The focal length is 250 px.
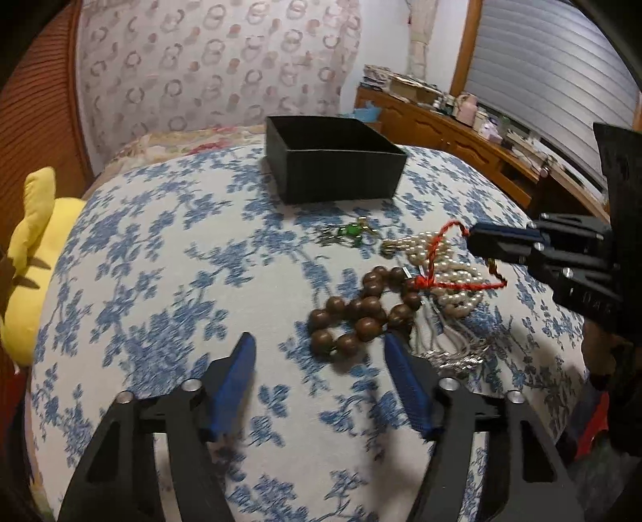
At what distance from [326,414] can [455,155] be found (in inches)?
63.41

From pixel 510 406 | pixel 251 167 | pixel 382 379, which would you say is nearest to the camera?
pixel 510 406

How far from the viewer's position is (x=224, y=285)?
0.16 metres

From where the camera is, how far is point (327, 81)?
1.66 m

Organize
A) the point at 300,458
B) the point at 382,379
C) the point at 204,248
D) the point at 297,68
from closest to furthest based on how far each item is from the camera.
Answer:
the point at 300,458 < the point at 382,379 < the point at 204,248 < the point at 297,68

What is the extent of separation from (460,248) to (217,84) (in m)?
2.07

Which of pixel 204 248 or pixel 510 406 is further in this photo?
pixel 204 248

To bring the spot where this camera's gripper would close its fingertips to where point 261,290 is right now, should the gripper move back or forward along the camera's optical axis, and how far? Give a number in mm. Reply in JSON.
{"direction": "forward", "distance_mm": 32}

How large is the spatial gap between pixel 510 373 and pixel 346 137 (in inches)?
13.18

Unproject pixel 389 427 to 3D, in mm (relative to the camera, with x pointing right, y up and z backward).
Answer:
(37, -85, -113)

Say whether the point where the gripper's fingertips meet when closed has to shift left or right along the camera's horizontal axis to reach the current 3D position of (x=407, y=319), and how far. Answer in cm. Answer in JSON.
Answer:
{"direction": "right", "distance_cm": 5.2}

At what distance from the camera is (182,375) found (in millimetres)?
116

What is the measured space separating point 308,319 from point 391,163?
0.17m

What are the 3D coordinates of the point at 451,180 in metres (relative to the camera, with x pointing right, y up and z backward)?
(0.212, 0.150, -0.342)

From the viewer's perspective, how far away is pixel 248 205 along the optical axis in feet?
0.73

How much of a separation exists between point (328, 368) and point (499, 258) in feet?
0.40

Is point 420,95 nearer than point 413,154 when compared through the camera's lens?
No

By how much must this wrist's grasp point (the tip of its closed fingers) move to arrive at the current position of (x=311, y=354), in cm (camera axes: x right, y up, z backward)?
(-0.5, -1.2, -0.8)

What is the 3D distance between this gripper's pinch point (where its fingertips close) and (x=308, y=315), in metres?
0.03

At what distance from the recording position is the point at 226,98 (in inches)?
59.12

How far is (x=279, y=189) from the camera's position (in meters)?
0.24

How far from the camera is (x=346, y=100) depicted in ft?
6.20

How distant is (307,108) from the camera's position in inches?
71.56

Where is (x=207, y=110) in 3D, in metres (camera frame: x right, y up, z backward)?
(-0.908, 1.299, -1.506)

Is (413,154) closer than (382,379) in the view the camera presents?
No

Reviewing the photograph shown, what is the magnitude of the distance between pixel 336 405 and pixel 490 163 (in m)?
1.48

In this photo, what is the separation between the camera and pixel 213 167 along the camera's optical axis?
0.27 m
